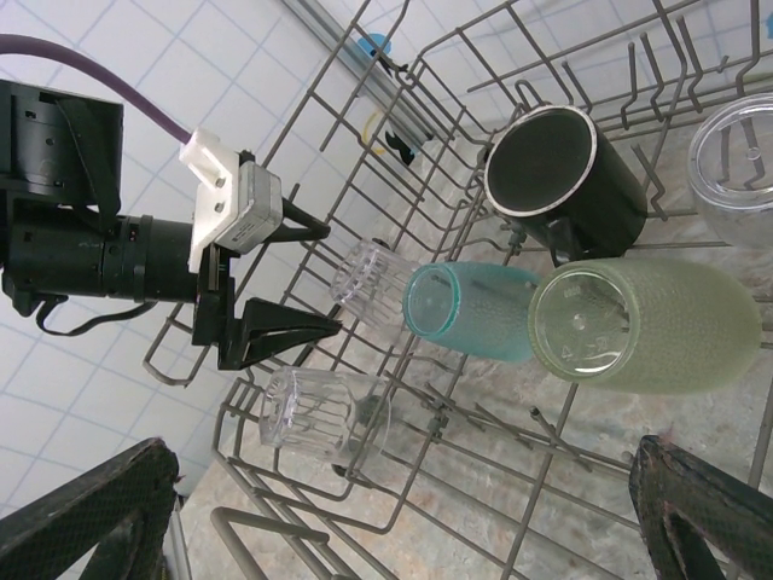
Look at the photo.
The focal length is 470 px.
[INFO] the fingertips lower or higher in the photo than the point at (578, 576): Higher.
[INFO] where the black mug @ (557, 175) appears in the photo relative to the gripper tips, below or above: Above.
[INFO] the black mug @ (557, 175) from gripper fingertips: 24.2 centimetres.
